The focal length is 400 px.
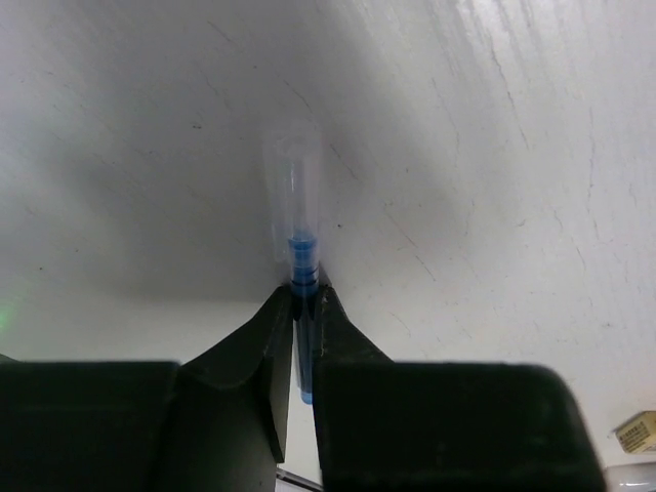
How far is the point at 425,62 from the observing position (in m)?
0.091

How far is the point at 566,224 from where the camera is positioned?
12.7cm

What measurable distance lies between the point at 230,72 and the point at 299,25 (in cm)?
1.9

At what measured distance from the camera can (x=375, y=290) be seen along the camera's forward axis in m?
0.148

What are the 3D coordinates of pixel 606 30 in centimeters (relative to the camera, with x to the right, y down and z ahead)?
(6.2, -4.8, 8.7)

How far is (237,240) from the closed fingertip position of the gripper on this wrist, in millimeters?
35

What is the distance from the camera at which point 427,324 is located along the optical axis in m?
0.164

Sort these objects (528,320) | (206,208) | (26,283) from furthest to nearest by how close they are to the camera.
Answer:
1. (528,320)
2. (26,283)
3. (206,208)

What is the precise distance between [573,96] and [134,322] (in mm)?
164

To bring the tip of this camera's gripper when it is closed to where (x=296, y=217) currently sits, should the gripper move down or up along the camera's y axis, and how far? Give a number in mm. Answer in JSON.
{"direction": "up", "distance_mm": 27}

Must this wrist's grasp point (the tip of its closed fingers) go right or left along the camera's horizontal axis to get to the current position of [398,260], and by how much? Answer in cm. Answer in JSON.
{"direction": "right", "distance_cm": 3.2}

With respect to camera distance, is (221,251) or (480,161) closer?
(480,161)

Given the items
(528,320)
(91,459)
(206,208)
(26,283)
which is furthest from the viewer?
(528,320)

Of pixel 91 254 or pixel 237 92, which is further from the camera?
pixel 91 254

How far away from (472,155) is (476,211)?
2.1cm

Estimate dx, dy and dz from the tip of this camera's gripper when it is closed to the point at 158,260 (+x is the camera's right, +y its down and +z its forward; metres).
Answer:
(-0.049, -0.013, -0.014)

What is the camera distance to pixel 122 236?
5.01 inches

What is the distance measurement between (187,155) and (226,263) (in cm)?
4.3

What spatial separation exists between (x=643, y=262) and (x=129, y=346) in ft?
0.664

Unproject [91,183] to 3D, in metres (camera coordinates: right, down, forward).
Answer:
(-0.065, -0.019, 0.113)

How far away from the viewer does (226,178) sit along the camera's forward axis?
113 mm

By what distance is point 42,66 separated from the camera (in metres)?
0.090

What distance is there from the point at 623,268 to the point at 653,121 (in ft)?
0.199

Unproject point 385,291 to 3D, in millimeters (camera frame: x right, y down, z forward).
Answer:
(24, 15, 149)

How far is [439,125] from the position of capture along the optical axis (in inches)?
4.02

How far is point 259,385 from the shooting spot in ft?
0.203

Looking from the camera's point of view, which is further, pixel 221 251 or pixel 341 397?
pixel 221 251
